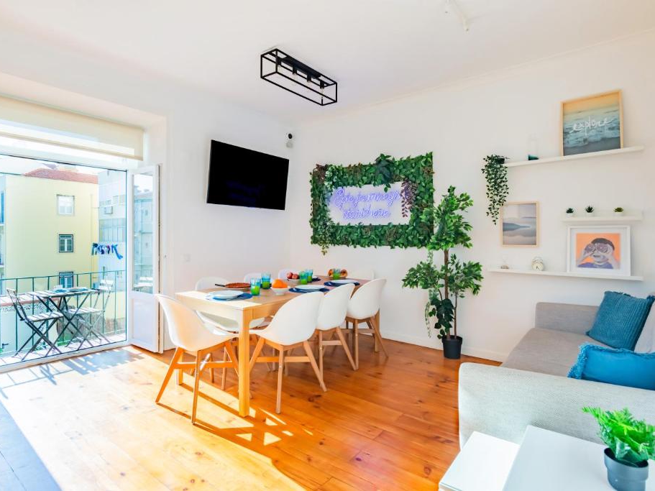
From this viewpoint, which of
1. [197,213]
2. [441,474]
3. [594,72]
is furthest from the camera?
[197,213]

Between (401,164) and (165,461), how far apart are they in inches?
150

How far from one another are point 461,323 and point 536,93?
2.54 m

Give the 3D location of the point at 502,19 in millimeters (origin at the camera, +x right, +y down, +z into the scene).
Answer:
(1395, -1806, 2930)

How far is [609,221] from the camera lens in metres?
3.26

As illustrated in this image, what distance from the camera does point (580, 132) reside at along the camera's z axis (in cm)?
343

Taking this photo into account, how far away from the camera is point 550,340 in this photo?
2928 mm

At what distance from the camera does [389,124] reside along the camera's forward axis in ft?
15.6

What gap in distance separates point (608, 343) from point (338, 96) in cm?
372

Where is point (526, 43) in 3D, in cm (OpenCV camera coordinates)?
(179, -182, 330)

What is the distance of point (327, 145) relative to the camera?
5384 millimetres

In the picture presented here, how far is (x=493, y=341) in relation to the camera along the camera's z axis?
157 inches

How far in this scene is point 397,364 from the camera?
12.6 ft

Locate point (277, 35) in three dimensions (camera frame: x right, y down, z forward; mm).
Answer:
(-424, -1806, 3204)

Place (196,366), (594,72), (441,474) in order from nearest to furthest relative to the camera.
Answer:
(441,474), (196,366), (594,72)

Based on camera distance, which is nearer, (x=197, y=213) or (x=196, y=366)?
(x=196, y=366)

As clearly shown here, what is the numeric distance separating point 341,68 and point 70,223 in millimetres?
6523

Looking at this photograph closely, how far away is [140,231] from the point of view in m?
4.51

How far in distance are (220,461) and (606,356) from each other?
2.11m

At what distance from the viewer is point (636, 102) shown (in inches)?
126

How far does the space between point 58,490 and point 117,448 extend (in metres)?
0.39

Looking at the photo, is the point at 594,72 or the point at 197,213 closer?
the point at 594,72
